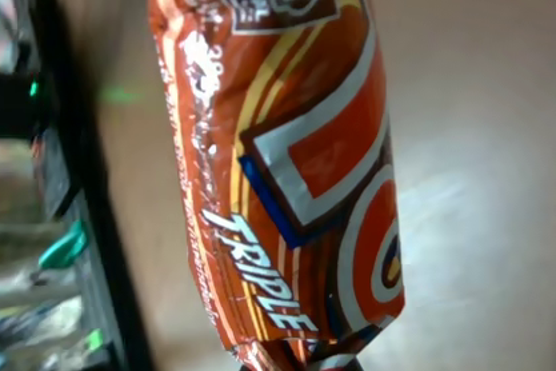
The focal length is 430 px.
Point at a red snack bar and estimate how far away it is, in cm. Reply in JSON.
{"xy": [263, 27], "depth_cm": 6.0}
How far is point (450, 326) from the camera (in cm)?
15.4
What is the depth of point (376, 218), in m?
0.070
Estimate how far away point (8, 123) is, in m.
0.354
